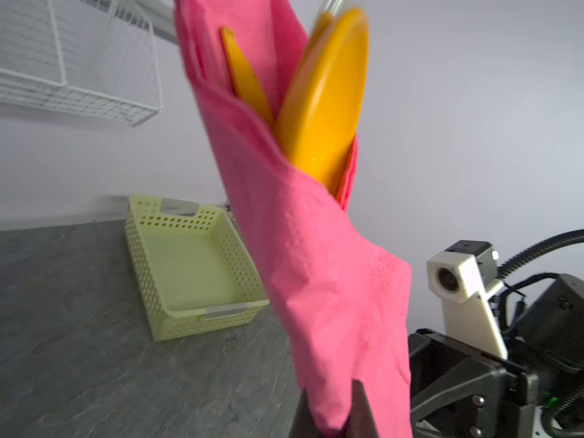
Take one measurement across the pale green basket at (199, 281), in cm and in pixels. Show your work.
Physical size ≈ 29.2 cm
Edges: (178, 201), (213, 330)
Size in pixels = √((213 - 178)² + (330 - 201)²) = 134 px
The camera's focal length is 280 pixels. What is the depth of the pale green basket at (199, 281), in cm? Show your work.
Depth = focal length · physical size / size in pixels = 280 · 29.2 / 134 = 61.0 cm
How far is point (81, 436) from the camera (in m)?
0.338
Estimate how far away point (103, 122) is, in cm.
49.7
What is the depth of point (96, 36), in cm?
41.5
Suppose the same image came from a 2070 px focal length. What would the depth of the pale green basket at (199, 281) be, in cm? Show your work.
Depth = focal length · physical size / size in pixels = 2070 · 29.2 / 134 = 451.1 cm
